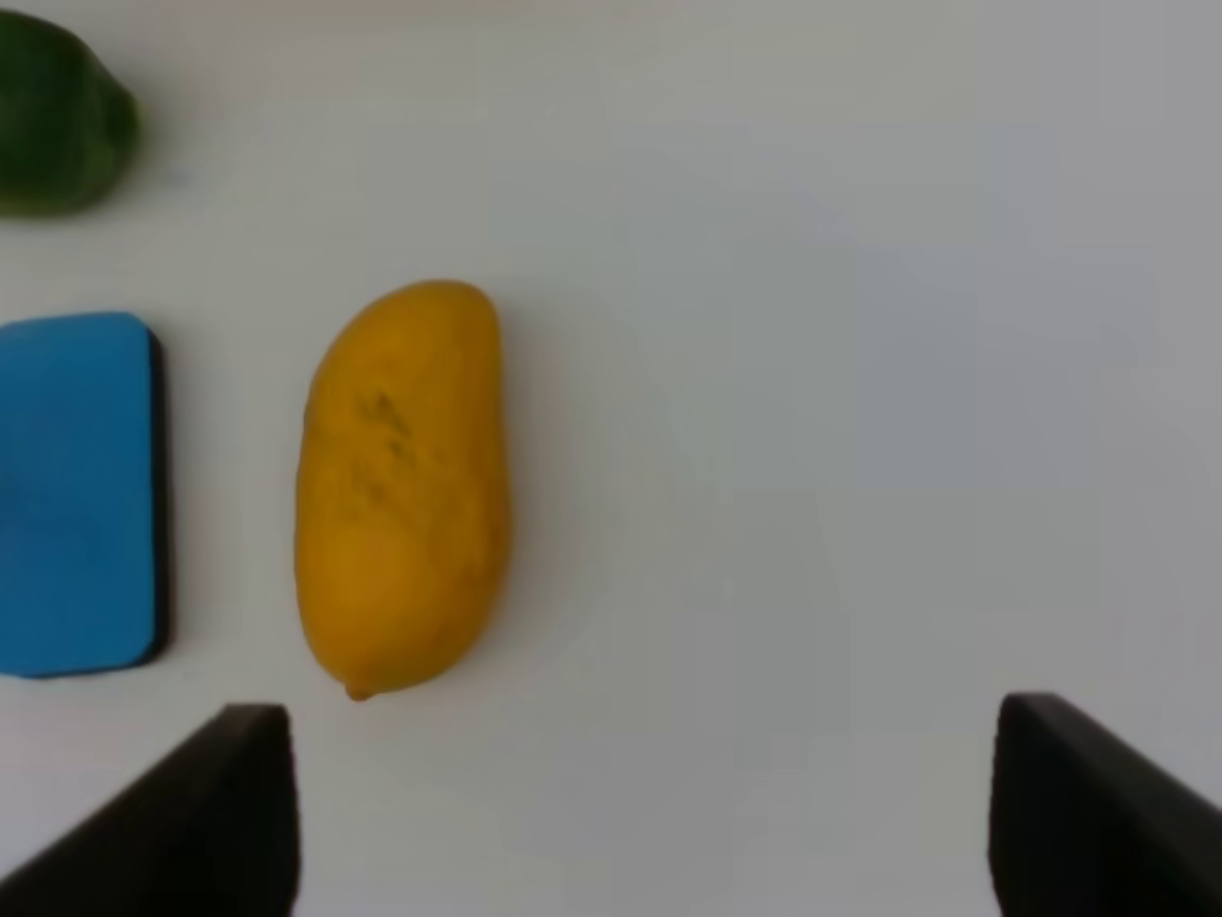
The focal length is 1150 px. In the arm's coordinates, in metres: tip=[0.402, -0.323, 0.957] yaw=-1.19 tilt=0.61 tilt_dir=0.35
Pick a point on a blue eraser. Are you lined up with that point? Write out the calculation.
Blue eraser: pixel (83, 396)
Where the gripper would land if it went straight down: (612, 736)
Offset right in the picture ≈ -0.161 m
Offset up in the picture ≈ 0.103 m
Picture right, in the arm's axes = (cos(yaw), sin(yaw)) = (cos(-1.19), sin(-1.19)) = (0.372, -0.928)
Picture up, in the arm's axes = (-sin(yaw), cos(yaw)) = (0.928, 0.372)
Move = offset right × picture right + offset up × picture up = -0.161 × (0.372, -0.928) + 0.103 × (0.928, 0.372) = (0.036, 0.188) m
New position = tip + move = (0.402, -0.323) + (0.036, 0.188) = (0.438, -0.135) m
Length of the move = √(0.036² + 0.188²) = 0.191 m
Lined up (within 0.02 m)? 0.191 ≥ 0.02, so no
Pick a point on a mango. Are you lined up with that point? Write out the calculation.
Mango: pixel (405, 526)
Where the gripper would land if it went straight down: (612, 736)
Offset right in the picture ≈ -0.056 m
Offset up in the picture ≈ 0.056 m
Picture right, in the arm's axes = (cos(yaw), sin(yaw)) = (cos(-1.19), sin(-1.19)) = (0.372, -0.928)
Picture up, in the arm's axes = (-sin(yaw), cos(yaw)) = (0.928, 0.372)
Move = offset right × picture right + offset up × picture up = -0.056 × (0.372, -0.928) + 0.056 × (0.928, 0.372) = (0.031, 0.073) m
New position = tip + move = (0.402, -0.323) + (0.031, 0.073) = (0.433, -0.250) m
Length of the move = √(0.031² + 0.073²) = 0.079 m
Lined up (within 0.02 m)? 0.079 ≥ 0.02, so no
